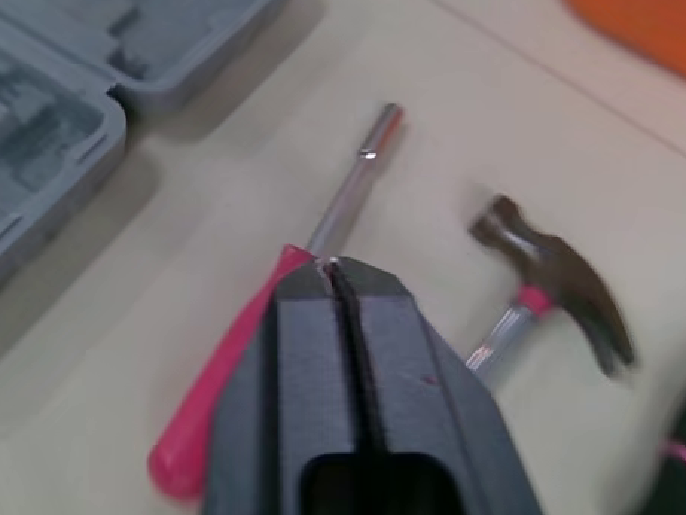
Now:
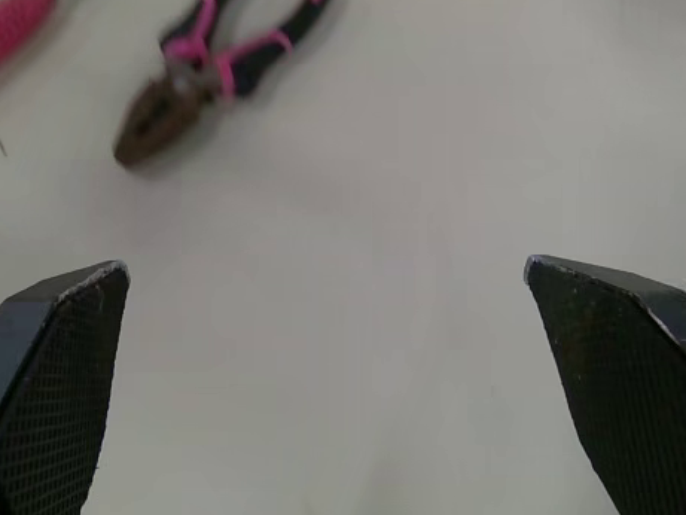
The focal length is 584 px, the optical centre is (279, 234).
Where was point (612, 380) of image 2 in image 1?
on the gripper
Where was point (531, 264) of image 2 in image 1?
on the gripper
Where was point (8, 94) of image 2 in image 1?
out of view
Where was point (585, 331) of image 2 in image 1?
on the gripper
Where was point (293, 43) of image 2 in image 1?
out of view
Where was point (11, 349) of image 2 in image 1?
on the gripper
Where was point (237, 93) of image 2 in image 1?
out of view
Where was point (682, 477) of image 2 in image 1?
on the gripper
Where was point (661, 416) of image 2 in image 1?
on the gripper
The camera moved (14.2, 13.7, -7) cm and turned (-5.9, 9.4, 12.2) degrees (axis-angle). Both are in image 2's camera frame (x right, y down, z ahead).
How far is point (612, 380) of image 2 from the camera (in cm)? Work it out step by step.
Same point in image 1: it moves with the camera, so can't triangulate
Depth by eye ≈ 7.7 cm
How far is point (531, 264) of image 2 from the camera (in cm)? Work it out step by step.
Same point in image 1: it moves with the camera, so can't triangulate
Depth by eye ≈ 10.0 cm
